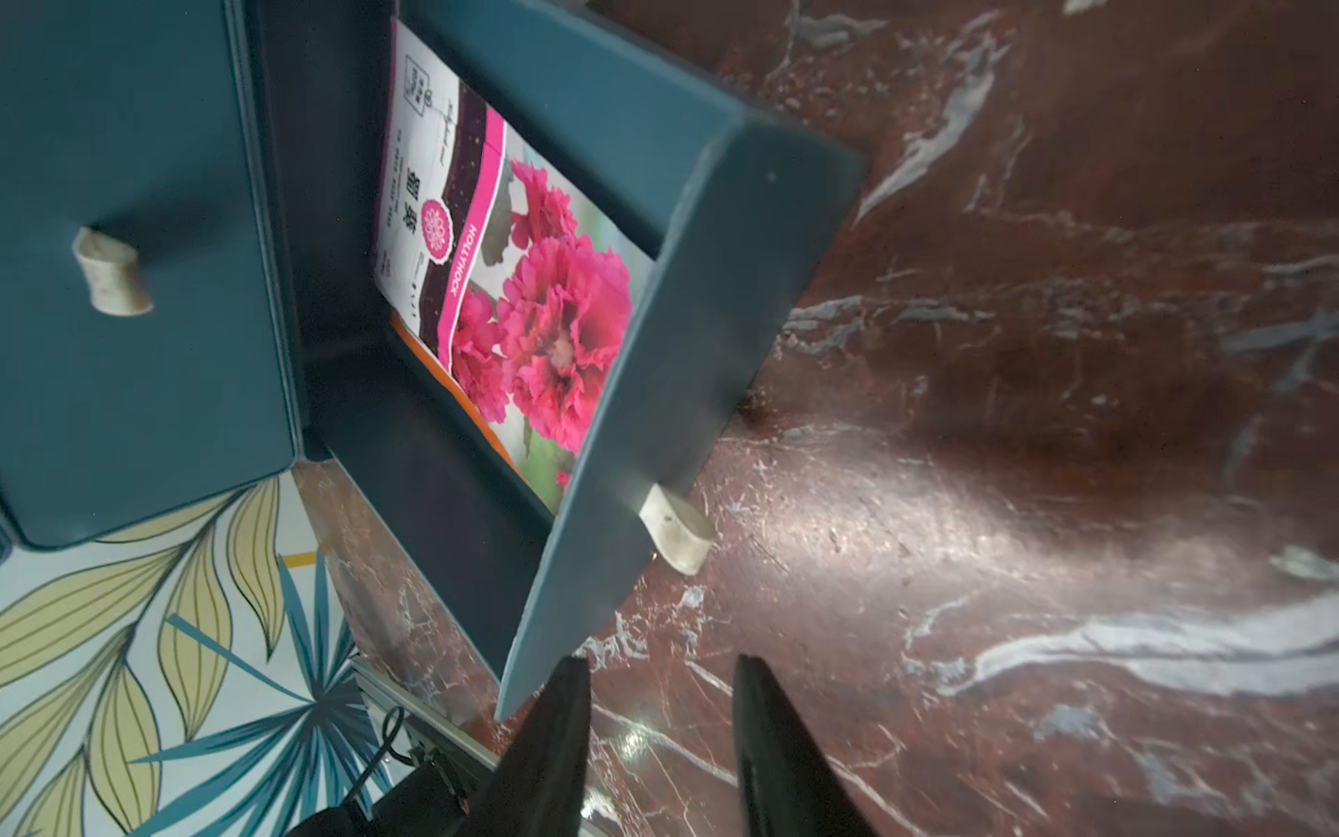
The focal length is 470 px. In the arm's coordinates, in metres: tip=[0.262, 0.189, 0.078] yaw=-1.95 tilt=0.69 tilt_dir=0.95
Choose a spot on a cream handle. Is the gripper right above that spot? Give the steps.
Cream handle: pixel (109, 259)
Where the gripper would land: (800, 530)
Gap right in the image ≈ -0.129 m
Gap up in the image ≈ 0.075 m
Image right, in the arm's axes = (cos(yaw), sin(yaw)) = (cos(-1.95), sin(-1.95)) = (-0.370, -0.929)
Image up, in the arm's axes = (-sin(yaw), cos(yaw)) = (0.929, -0.370)
Move = gap right · image right + gap up · image up = -0.129 · (-0.370, -0.929) + 0.075 · (0.929, -0.370) = (0.117, 0.092) m
New position = tip + move = (0.262, 0.189) + (0.117, 0.092) = (0.379, 0.281) m
Distance to move = √(0.117² + 0.092²) = 0.149 m
Lined up (within 0.02 m)? 0.149 ≥ 0.02, so no
